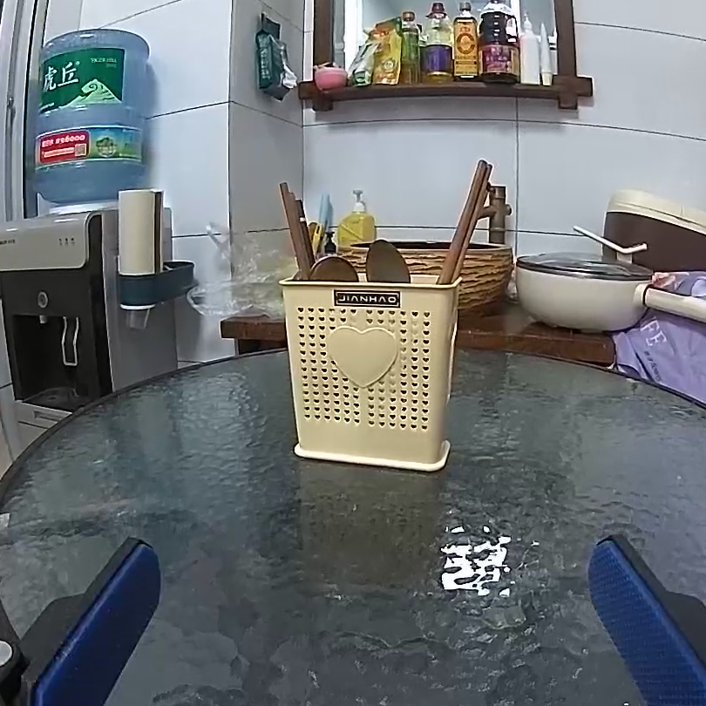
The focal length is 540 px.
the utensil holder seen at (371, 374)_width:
14cm.
